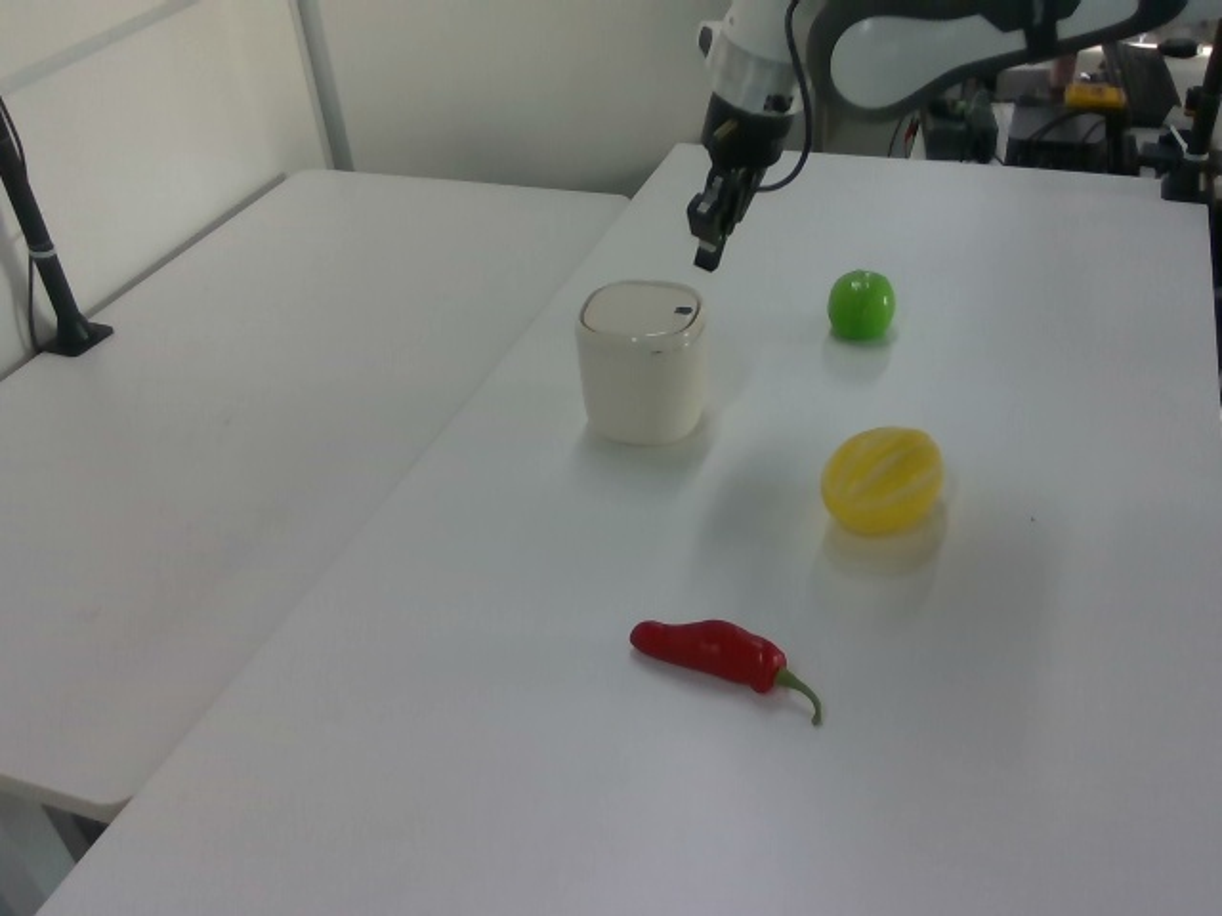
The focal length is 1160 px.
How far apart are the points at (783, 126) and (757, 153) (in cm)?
3.1
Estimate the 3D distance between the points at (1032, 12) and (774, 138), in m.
0.254
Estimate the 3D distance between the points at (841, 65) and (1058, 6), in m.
0.149
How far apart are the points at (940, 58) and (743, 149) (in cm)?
21.6
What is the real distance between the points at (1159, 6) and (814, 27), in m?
0.232
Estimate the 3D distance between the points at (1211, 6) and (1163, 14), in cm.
4.3
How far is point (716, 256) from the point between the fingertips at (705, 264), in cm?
2.2
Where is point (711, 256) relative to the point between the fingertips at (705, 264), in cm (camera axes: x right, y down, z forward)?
0.3, -0.3, -2.5
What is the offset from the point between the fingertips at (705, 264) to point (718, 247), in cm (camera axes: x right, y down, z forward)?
1.0, -1.2, -2.7
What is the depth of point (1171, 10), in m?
0.790
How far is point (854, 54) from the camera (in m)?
0.832
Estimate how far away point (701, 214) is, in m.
1.031
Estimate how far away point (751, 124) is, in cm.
98.9
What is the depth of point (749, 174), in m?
1.065
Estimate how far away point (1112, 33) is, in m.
0.803
